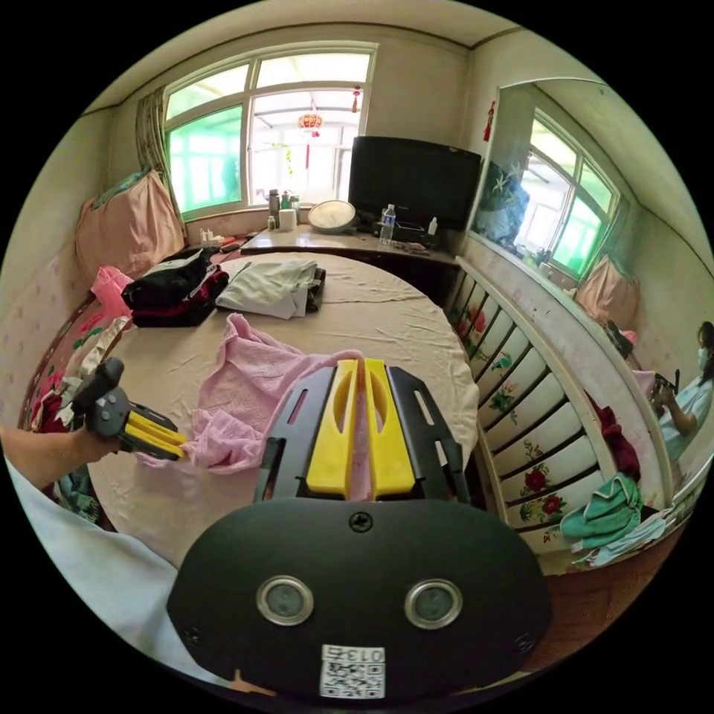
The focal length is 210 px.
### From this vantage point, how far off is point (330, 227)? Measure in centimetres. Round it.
116

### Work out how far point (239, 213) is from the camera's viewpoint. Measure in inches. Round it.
50

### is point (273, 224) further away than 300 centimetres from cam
no

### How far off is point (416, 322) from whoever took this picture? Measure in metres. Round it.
0.66

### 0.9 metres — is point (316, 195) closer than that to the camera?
no

